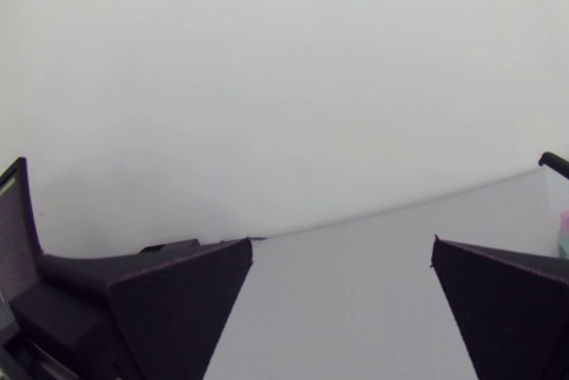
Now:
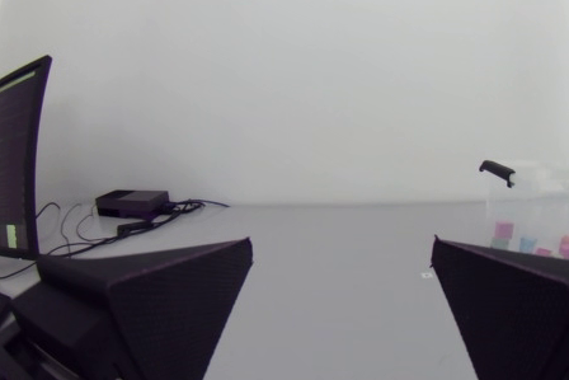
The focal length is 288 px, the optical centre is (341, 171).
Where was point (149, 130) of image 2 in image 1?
[160, 178]
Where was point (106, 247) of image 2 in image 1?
hidden
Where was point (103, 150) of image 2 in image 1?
[121, 208]
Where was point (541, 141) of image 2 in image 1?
out of view
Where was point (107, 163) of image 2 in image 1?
[129, 219]
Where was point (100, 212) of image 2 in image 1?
hidden
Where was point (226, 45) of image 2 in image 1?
[213, 68]
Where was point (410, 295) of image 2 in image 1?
hidden
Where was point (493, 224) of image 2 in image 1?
[558, 216]
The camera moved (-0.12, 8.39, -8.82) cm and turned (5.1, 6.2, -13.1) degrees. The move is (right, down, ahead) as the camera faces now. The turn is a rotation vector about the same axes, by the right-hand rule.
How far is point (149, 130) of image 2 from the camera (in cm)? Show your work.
In image 1: (160, 178)
Lens distortion: too large to triangulate
Estimated depth ≈ 77.2 cm
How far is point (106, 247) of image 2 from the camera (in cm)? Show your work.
In image 1: hidden, so can't triangulate
Estimated depth ≈ 47.4 cm
